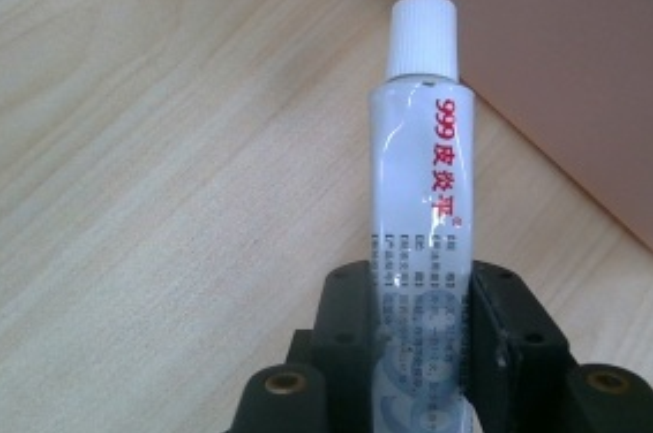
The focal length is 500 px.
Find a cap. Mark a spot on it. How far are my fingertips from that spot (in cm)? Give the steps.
Where the fingertips would meet: at (414, 305), depth: about 11.4 cm
Cap: at (434, 47), depth: about 9.8 cm
Ahead = object depth - fingertip depth = 9.8 - 11.4 = -1.6 cm
Right of the fingertips: about 0.3 cm
Down from the fingertips: about -5.1 cm
Distance = sqrt(ahead^2 + right^2 + down^2) = sqrt((-1.6)^2 + 0.3^2 + (-5.1)^2) = 5.4 cm
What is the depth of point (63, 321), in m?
0.132
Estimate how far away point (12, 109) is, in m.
0.139
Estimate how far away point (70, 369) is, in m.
0.131
